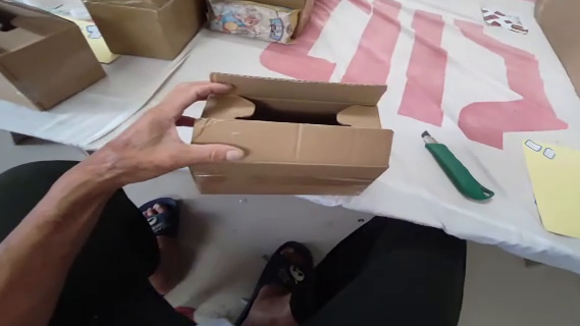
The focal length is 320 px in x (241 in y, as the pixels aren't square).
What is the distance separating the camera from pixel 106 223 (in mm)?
515

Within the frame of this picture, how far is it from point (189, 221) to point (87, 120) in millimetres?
508

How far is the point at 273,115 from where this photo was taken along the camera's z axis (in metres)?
0.407

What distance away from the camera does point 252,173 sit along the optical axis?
0.367 metres

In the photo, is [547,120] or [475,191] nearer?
[475,191]

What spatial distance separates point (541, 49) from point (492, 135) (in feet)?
1.464

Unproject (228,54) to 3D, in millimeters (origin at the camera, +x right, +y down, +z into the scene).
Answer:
(-127, -278, 613)

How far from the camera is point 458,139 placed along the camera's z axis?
1.765 ft

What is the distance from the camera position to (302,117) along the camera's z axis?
0.405 meters

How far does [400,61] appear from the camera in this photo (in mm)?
629

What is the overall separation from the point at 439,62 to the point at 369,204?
0.446 m

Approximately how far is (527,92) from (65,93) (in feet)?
2.789

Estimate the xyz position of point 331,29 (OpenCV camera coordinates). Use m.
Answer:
(0.091, -0.401, 0.669)

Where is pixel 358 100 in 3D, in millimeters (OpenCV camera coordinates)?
(82, -97, 376)

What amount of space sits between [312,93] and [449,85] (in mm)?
398

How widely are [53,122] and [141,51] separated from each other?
19.5 cm

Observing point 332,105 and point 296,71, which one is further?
point 296,71

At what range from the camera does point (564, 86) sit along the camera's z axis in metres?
0.632

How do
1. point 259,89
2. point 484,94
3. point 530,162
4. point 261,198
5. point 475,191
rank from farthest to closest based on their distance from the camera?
point 261,198 → point 484,94 → point 530,162 → point 475,191 → point 259,89

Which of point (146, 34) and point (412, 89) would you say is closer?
point (146, 34)

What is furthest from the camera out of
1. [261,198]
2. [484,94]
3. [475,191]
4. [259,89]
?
[261,198]

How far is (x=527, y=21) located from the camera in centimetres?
75.2

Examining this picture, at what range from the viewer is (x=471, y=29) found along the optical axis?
707mm
